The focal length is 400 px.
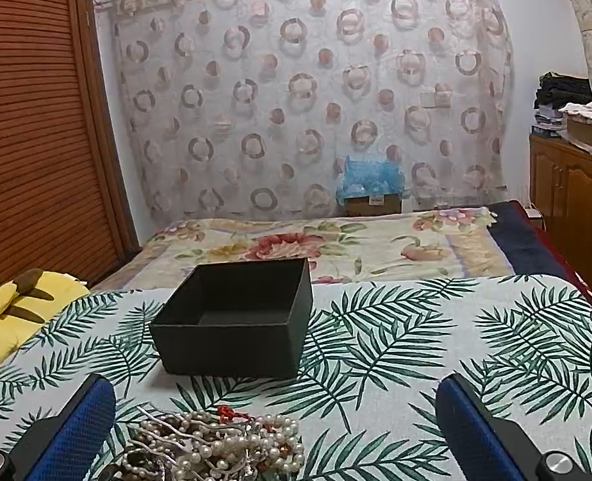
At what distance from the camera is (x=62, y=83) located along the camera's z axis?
1.129m

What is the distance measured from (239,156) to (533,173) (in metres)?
1.727

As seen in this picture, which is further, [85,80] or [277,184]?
[277,184]

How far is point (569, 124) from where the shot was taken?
1491 millimetres

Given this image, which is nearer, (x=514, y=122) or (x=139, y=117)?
(x=514, y=122)

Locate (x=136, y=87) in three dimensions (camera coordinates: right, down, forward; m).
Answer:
(-0.959, -0.950, 2.148)

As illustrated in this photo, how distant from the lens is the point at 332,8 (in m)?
1.898

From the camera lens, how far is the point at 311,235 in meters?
1.436

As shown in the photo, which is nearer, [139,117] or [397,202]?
[397,202]

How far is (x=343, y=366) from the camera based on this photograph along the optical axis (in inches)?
12.92

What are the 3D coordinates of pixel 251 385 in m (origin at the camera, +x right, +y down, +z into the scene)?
(-0.037, 0.123, 0.319)

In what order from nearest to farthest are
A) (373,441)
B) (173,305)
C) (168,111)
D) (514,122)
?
1. (373,441)
2. (173,305)
3. (514,122)
4. (168,111)

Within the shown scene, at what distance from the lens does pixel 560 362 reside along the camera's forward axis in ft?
0.902

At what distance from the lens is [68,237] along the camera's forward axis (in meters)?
1.159

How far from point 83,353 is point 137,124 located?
84.85 inches

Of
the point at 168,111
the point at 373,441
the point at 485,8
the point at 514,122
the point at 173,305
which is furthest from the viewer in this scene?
the point at 168,111

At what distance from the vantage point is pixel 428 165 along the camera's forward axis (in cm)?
211.2

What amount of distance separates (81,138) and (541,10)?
2443 millimetres

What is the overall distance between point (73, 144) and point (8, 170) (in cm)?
33.5

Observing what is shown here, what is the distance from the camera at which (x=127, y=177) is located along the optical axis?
230.6cm

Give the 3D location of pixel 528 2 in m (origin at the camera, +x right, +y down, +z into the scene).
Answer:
(1.347, -1.394, 1.679)

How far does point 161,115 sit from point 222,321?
2.094 meters

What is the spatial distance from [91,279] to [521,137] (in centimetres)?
228.5
